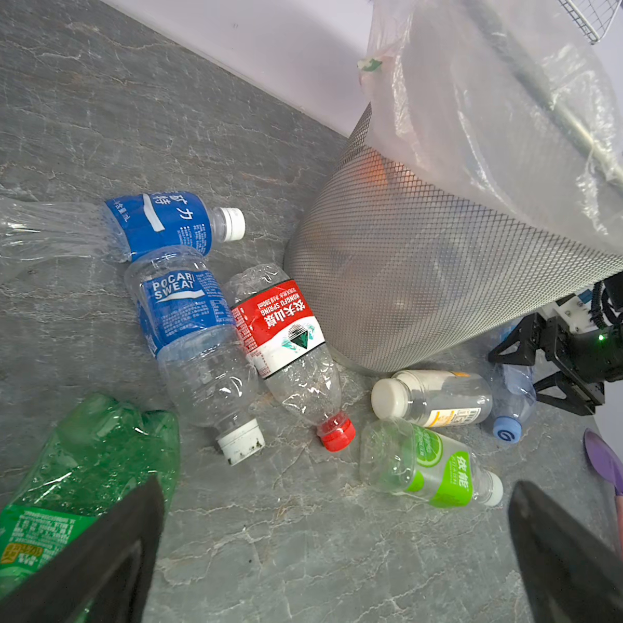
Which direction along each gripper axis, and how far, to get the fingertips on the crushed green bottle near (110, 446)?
Left: 13.1 cm, down: 8.1 cm and forward: 9.7 cm.
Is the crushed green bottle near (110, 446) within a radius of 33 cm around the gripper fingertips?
Yes.
